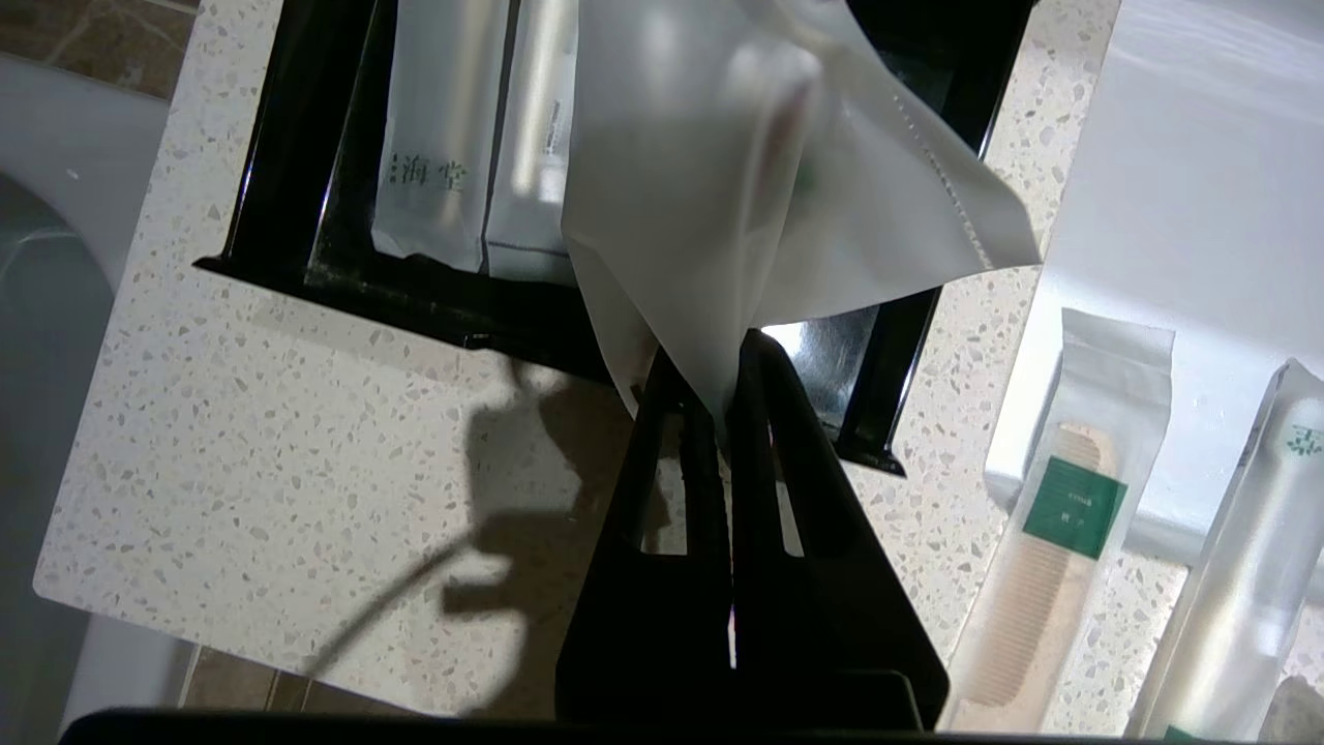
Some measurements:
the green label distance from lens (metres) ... 0.231
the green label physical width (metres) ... 0.028
